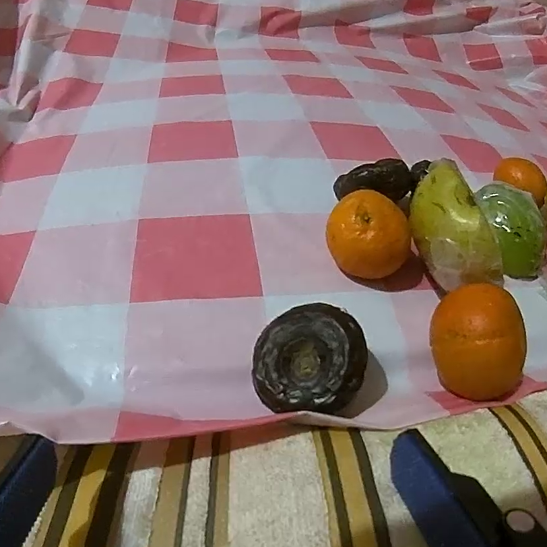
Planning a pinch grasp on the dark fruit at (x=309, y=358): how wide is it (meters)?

approx. 0.038 meters

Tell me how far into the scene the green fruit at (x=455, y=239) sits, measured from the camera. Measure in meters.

approx. 0.134 meters

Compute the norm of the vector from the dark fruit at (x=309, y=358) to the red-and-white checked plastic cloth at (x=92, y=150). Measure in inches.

approx. 8.2 inches

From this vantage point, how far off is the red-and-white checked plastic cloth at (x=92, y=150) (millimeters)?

approx. 245 millimeters

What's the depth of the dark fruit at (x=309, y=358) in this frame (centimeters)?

approx. 12.9 centimeters

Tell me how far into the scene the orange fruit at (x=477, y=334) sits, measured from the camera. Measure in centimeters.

approx. 11.9 centimeters

